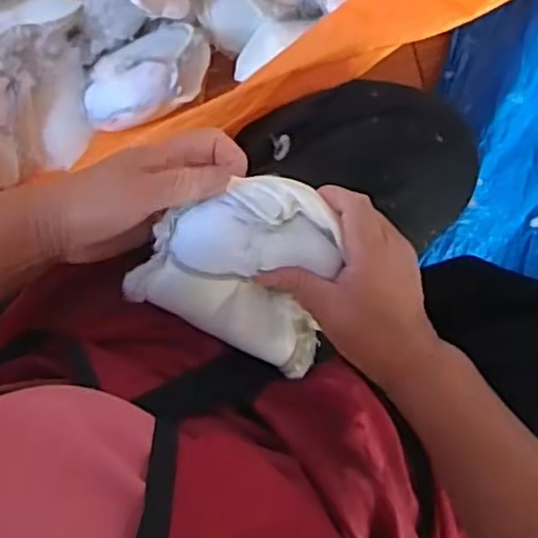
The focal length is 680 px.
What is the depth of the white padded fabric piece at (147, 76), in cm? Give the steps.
Endpoints: (86, 113), (209, 46)
True size: about 17.0 cm
Apparent size = sqrt((209 - 86)^2 + (113 - 46)^2) = 140 px
Distance from the camera = focal length * true size / apparent size = 680 * 17.0 / 140 = 82.6 cm
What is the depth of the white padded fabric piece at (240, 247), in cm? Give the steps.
Endpoints: (127, 272), (314, 361)
True size: about 13.3 cm
Apparent size = sqrt((314 - 127)^2 + (361 - 272)^2) = 207 px
Distance from the camera = focal length * true size / apparent size = 680 * 13.3 / 207 = 43.7 cm
